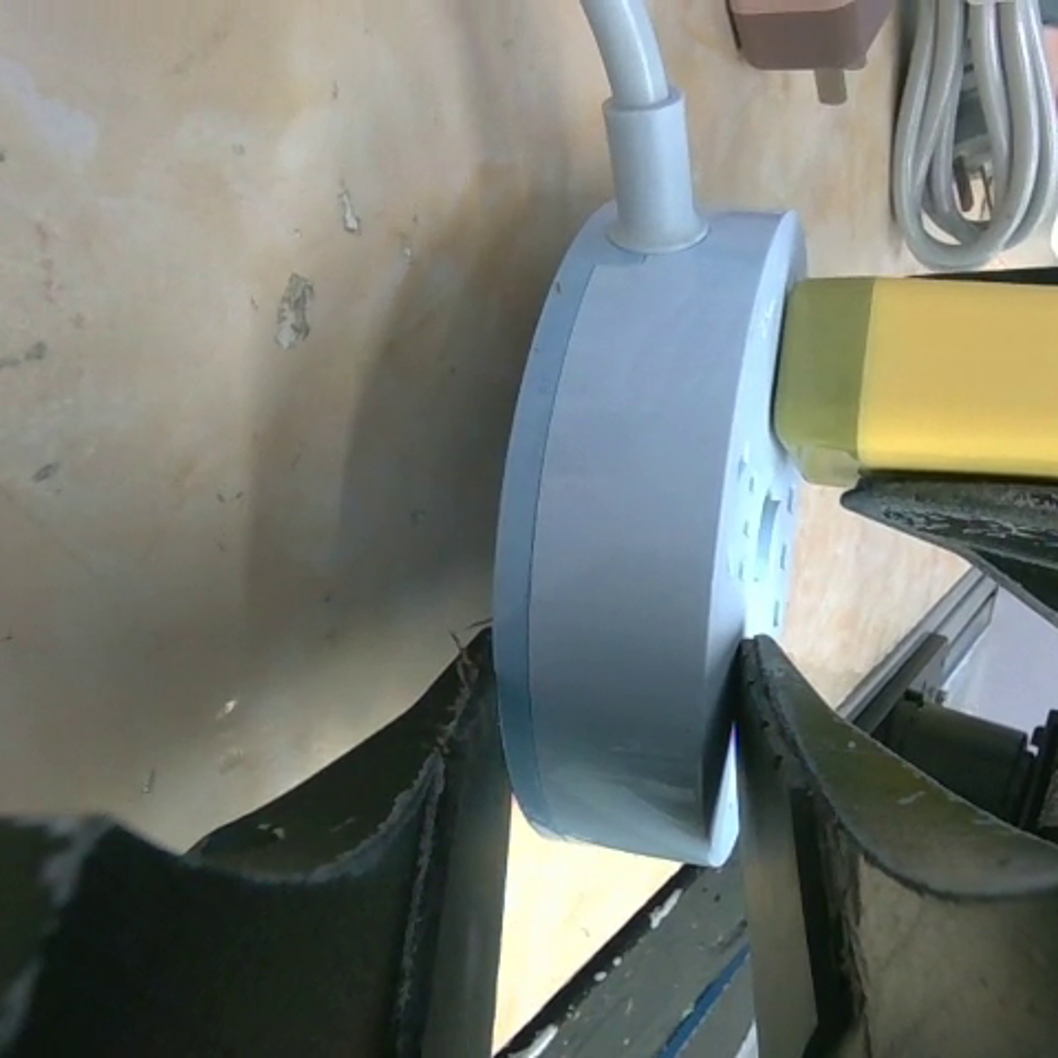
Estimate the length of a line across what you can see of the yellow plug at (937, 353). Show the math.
Real size ≈ 2.8 cm
Endpoints: (937, 281), (937, 470)
Size in pixels = 470 − 281 = 189 px
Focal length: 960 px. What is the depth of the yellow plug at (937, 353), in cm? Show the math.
Depth = focal length × real size / size in pixels = 960 × 2.8 / 189 = 14.2 cm
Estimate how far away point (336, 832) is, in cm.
7.4
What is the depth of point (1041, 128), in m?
0.277
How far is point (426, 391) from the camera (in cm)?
14.3
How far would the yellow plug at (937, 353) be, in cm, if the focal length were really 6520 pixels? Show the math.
Depth = focal length × real size / size in pixels = 6520 × 2.8 / 189 = 96.6 cm
